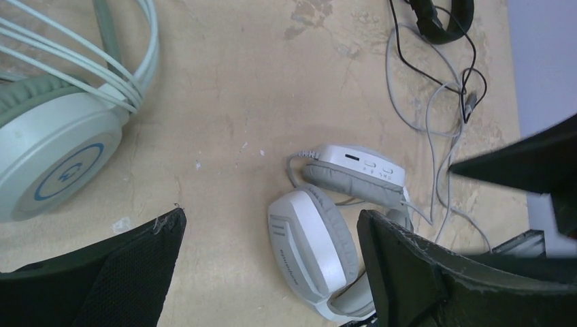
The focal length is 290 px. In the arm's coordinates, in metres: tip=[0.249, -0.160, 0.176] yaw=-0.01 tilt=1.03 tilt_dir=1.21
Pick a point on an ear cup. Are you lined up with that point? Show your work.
Ear cup: pixel (331, 216)
Going straight down, the gripper lands at: (200, 205)
Gap right in the picture ≈ 0.097 m
Gap up in the picture ≈ -0.008 m
Picture right, in the arm's axes = (cos(yaw), sin(yaw)) = (cos(-0.01), sin(-0.01)) = (1.000, -0.010)
Picture up, in the arm's axes = (-sin(yaw), cos(yaw)) = (0.010, 1.000)
Move = gap right × picture right + gap up × picture up = 0.097 × (1.000, -0.010) + (-0.008) × (0.010, 1.000) = (0.097, -0.009) m
Goal = tip + move = (0.249, -0.160) + (0.097, -0.009) = (0.346, -0.169) m
Distance to move = √(0.097² + (-0.009)²) = 0.097 m
Lined up (within 0.02 m)? 0.097 ≥ 0.02, so no
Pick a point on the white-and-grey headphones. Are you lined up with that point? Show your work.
White-and-grey headphones: pixel (349, 169)
Going straight down, the gripper lands at: (200, 205)
Gap right in the picture ≈ 0.120 m
Gap up in the picture ≈ 0.035 m
Picture right, in the arm's axes = (cos(yaw), sin(yaw)) = (cos(-0.01), sin(-0.01)) = (1.000, -0.010)
Picture up, in the arm's axes = (-sin(yaw), cos(yaw)) = (0.010, 1.000)
Move = gap right × picture right + gap up × picture up = 0.120 × (1.000, -0.010) + 0.035 × (0.010, 1.000) = (0.120, 0.034) m
Goal = tip + move = (0.249, -0.160) + (0.120, 0.034) = (0.369, -0.126) m
Distance to move = √(0.120² + 0.034²) = 0.125 m
Lined up (within 0.02 m)? 0.125 ≥ 0.02, so no
